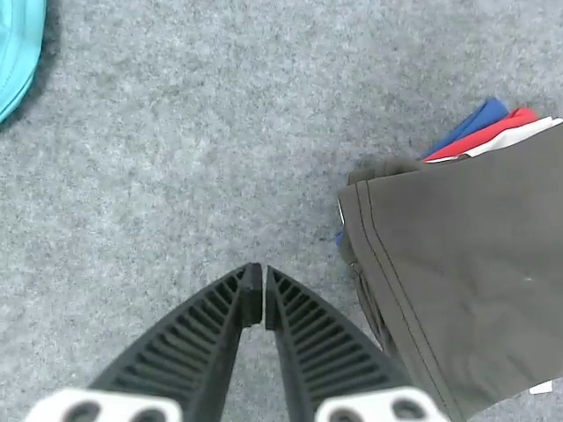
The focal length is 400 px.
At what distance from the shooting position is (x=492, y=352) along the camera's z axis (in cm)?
24.2

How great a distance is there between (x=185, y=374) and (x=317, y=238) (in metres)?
0.220

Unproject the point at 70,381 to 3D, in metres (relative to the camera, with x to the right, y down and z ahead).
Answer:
(-0.148, 0.115, 0.268)

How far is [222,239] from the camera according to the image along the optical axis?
0.287m

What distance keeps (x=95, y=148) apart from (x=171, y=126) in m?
0.052

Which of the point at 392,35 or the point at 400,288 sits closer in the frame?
the point at 400,288

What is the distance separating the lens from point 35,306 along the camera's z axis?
10.52 inches

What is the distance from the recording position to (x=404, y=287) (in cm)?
24.4

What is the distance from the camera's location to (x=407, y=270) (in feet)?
0.810

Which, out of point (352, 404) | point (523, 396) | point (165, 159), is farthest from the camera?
point (523, 396)

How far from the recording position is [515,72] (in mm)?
321

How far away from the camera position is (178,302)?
282 millimetres

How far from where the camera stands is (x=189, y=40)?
0.912 feet

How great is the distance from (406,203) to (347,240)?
0.043 metres

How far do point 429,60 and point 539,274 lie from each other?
175 mm

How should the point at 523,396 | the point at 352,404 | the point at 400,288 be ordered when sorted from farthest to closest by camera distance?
the point at 523,396, the point at 400,288, the point at 352,404

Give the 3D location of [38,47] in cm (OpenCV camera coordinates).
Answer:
(-16.4, -10.7, 25.8)

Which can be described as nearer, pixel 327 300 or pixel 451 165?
pixel 451 165

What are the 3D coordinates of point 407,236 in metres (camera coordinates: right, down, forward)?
(0.074, 0.015, 0.249)

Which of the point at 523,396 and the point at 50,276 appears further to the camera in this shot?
the point at 523,396

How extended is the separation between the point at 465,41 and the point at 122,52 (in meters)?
0.257

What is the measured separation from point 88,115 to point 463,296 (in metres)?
0.273

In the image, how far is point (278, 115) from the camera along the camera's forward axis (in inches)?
11.42
